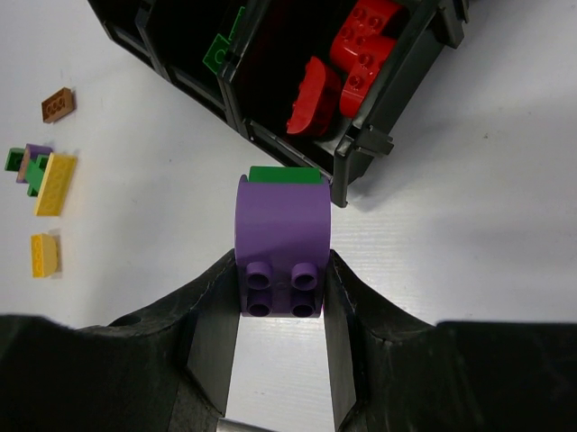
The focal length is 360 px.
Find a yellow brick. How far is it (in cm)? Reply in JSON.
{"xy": [60, 166], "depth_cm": 48.8}
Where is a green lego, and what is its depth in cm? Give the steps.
Position in the image: (261, 175)
Opposite edges: (249, 174), (320, 176)
Size in the image = sqrt((320 - 249)**2 + (176 - 174)**2) = 71 px
Physical size ~ 2.7 cm
Distance = focal length * physical size / size in the image = 360 * 2.7 / 71 = 13.7 cm
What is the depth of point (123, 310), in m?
0.45
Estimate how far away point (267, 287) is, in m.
0.13
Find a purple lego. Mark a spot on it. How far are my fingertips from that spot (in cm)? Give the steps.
Where the fingertips would meet: pixel (283, 258), depth ~ 14.9 cm
Purple lego: pixel (283, 218), depth ~ 11.9 cm
Ahead = object depth - fingertip depth = 11.9 - 14.9 = -3.0 cm
Right of the fingertips ~ 0.1 cm
Down from the fingertips ~ -1.7 cm
Straight-line distance = sqrt(ahead**2 + right**2 + down**2) = sqrt((-3.0)**2 + 0.1**2 + (-1.7)**2) = 3.4 cm
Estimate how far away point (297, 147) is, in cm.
28.6
